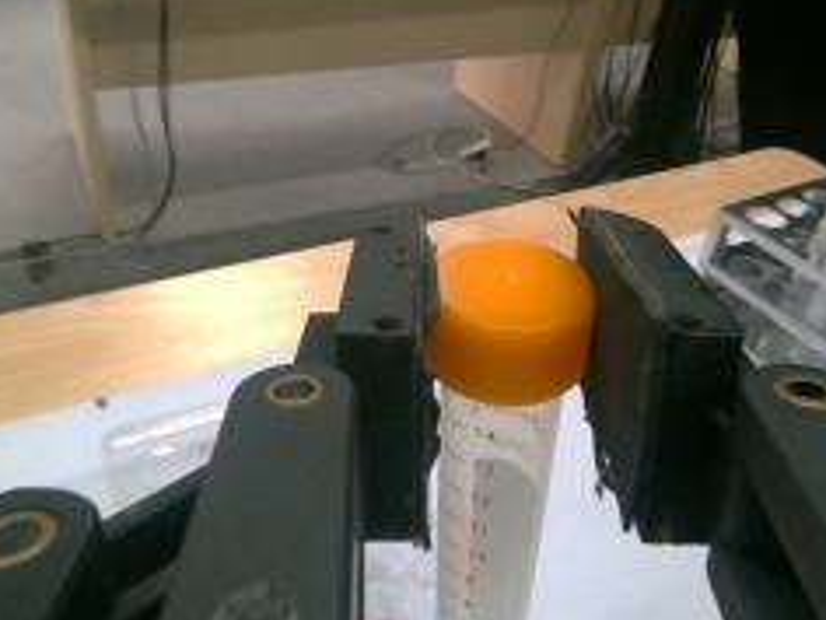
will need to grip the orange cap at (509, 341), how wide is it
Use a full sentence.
The orange cap at (509, 341) is approximately 19 mm in width.
